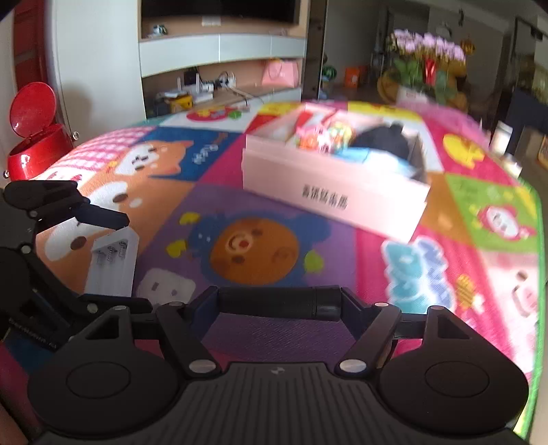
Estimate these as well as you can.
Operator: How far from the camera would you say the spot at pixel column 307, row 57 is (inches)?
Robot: I'd say 83.8 inches.
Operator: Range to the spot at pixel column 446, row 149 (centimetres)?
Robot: Looks like 45.1 centimetres.
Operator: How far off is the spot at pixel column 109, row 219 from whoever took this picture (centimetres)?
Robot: Roughly 19.3 centimetres from the viewpoint.
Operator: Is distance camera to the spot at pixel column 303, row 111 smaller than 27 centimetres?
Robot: no
